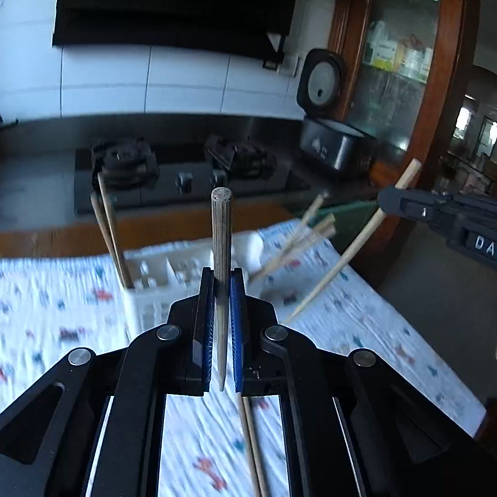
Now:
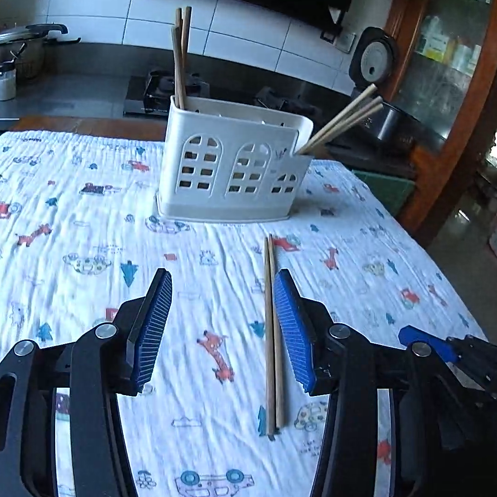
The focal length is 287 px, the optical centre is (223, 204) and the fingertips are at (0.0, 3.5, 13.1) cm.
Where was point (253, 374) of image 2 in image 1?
[242, 480]
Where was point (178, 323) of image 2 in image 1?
[175, 455]
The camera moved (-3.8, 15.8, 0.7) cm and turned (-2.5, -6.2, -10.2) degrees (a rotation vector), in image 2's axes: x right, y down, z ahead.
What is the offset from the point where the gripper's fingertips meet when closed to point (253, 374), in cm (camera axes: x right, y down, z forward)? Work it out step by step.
Same point in image 1: (242, 480)
Lens distortion: too large to triangulate
Estimated depth ≈ 21.4 cm
Right of the camera ≈ 2.6 cm
Down from the camera ≈ 14.7 cm
From the fingertips = (right, down, depth) − fingertips = (2.6, 14.7, 21.4) − (0.0, 3.5, 13.1) = (2.6, 11.2, 8.3) cm
Would closing now pinch that exact spot? no
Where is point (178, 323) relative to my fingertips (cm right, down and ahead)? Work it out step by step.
Same point in image 1: (175, 455)
Lens distortion: too large to triangulate
Estimated depth ≈ 24.2 cm
Right of the camera ≈ -4.1 cm
Down from the camera ≈ 10.8 cm
From the fingertips = (right, down, depth) − fingertips = (-4.1, 10.8, 24.2) − (0.0, 3.5, 13.1) = (-4.1, 7.3, 11.1) cm
Would closing now pinch that exact spot? no
